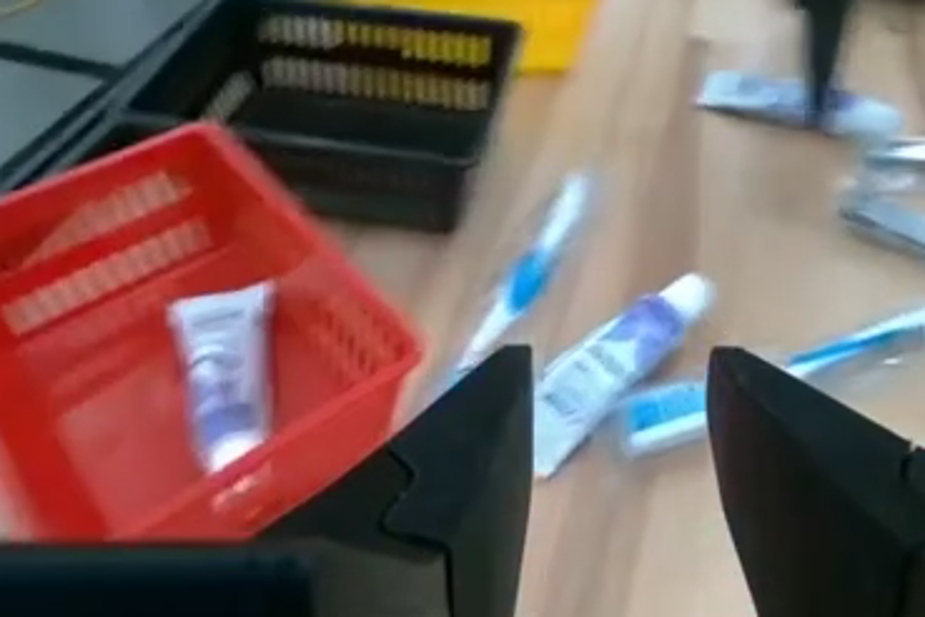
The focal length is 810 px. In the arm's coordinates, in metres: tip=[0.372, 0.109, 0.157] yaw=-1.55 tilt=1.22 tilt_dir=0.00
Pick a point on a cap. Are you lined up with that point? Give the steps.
Cap: at (690, 292)
Going straight down, the gripper lands: below the image
Error right in the image ≈ 0.049 m
Error up in the image ≈ 0.161 m
Image right, in the arm's axes = (cos(yaw), sin(yaw)) = (cos(-1.55), sin(-1.55)) = (0.021, -1.000)
Image up, in the arm's axes = (-sin(yaw), cos(yaw)) = (1.000, 0.021)
Move = error right · image right + error up · image up = 0.049 · (0.021, -1.000) + 0.161 · (1.000, 0.021) = (0.162, -0.046) m
New position = tip + move = (0.372, 0.109) + (0.162, -0.046) = (0.534, 0.063) m
Length of the move = √(0.162² + (-0.046)²) = 0.168 m
Lined up (within 0.02 m)? 0.168 ≥ 0.02, so no
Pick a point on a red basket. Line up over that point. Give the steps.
Red basket: at (46, 277)
Going straight down, the gripper lands: below the image
Error right in the image ≈ -0.192 m
Error up in the image ≈ 0.149 m
Image right, in the arm's axes = (cos(yaw), sin(yaw)) = (cos(-1.55), sin(-1.55)) = (0.021, -1.000)
Image up, in the arm's axes = (-sin(yaw), cos(yaw)) = (1.000, 0.021)
Move = error right · image right + error up · image up = -0.192 · (0.021, -1.000) + 0.149 · (1.000, 0.021) = (0.145, 0.195) m
New position = tip + move = (0.372, 0.109) + (0.145, 0.195) = (0.517, 0.304) m
Length of the move = √(0.145² + 0.195²) = 0.243 m
Already lined up (within 0.02 m)? 0.243 ≥ 0.02, so no
